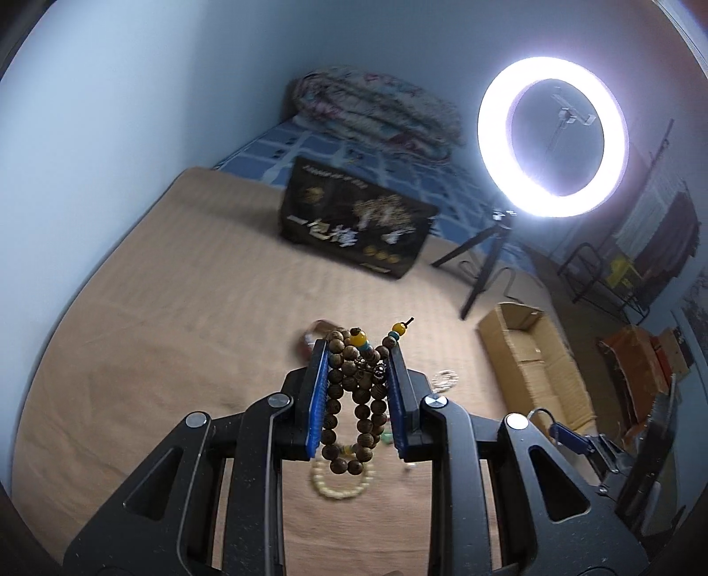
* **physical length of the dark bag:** 23 cm
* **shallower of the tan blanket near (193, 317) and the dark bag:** The tan blanket
